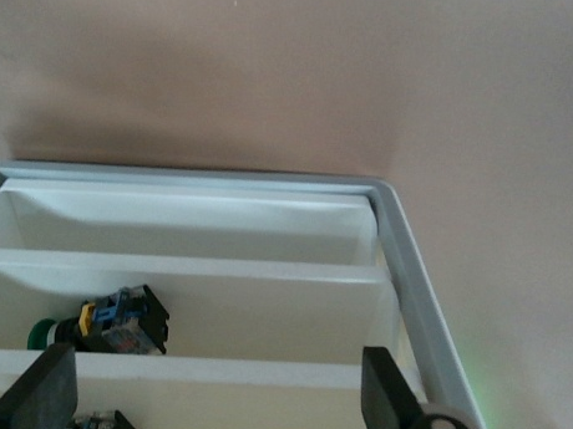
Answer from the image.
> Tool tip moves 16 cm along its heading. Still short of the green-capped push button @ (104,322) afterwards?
No.
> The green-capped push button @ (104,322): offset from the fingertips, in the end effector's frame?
7.4 cm left, 2.3 cm down, 10.9 cm forward.
